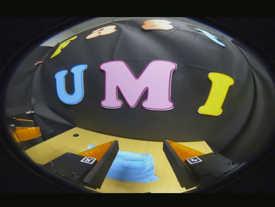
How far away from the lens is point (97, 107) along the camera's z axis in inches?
19.94

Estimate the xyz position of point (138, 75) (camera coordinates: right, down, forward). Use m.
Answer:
(0.004, -0.148, 0.409)

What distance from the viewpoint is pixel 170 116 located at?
0.466 m

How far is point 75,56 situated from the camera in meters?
0.392

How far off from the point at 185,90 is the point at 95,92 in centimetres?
47.5

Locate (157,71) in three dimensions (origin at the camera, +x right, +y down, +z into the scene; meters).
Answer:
(0.090, -0.168, 0.390)

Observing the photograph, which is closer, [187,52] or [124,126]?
[187,52]

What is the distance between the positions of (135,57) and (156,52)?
0.328 ft

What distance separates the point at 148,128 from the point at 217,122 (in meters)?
0.467

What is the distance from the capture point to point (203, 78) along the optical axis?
35.8 centimetres

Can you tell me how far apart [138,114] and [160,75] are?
259 millimetres

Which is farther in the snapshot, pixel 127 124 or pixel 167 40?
pixel 127 124

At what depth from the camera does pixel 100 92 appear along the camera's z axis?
46.4 centimetres

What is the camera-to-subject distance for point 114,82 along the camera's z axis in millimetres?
432

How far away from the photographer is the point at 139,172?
32.9cm

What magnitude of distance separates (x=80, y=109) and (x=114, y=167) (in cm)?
45.8

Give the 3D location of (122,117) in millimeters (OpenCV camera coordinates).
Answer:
(-88, 88, 515)

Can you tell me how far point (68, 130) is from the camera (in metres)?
0.653

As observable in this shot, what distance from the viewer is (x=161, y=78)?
39.9cm

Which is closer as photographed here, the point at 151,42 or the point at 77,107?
the point at 151,42

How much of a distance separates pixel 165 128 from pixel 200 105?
10.04 inches
